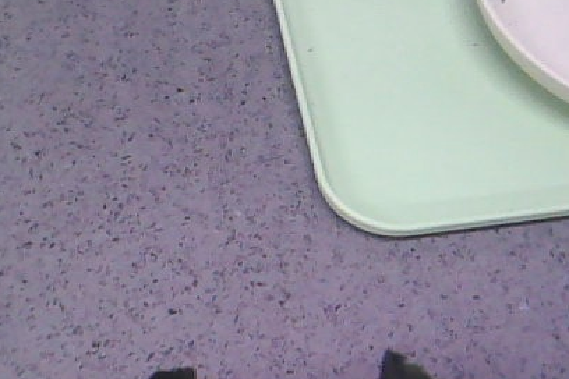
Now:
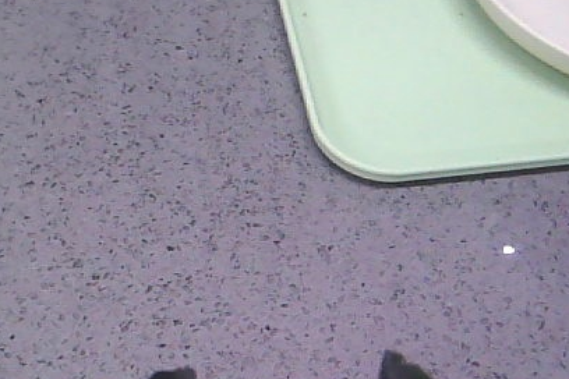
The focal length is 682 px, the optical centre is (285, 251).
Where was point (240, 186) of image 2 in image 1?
[244, 241]
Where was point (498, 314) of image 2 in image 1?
[512, 378]
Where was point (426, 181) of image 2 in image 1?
[436, 234]
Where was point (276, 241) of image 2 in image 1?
[281, 302]
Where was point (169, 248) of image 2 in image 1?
[171, 312]
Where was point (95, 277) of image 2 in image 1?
[95, 346]
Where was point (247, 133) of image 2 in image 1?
[251, 182]
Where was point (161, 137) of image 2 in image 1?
[162, 189]
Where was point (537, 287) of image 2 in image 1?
[553, 348]
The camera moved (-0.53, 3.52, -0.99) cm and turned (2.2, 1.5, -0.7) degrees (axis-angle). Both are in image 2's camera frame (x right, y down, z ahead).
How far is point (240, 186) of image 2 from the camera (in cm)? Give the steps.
Same point in image 1: (244, 241)
Lens distortion: small
With the camera's turn undone = (244, 241) rotated by (-2.2, -1.5, 0.7) degrees = (226, 267)
Disparity in y = 267 - 186 = 81 px
Pixels from centre = 267 - 251 = 16 px
Depth = (focal length · move down - pixels from centre · move ahead) / disparity = (682 · 3.52 - 16 · (-0.99)) / 81 = (2400.64 - (-15.84)) / 81 = 2416.48 / 81 = 29.8 cm
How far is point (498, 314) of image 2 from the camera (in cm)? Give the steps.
Same point in image 1: (512, 378)
Lens distortion: small
With the camera's turn undone = (512, 378) rotated by (-2.2, -1.5, 0.7) degrees = (492, 407)
Disparity in y = 407 - 314 = 93 px
Pixels from centre = 407 - 251 = 156 px
Depth = (focal length · move down - pixels from centre · move ahead) / disparity = (682 · 3.52 - 156 · (-0.99)) / 93 = (2400.64 - (-154.44)) / 93 = 2555.08 / 93 = 27.5 cm
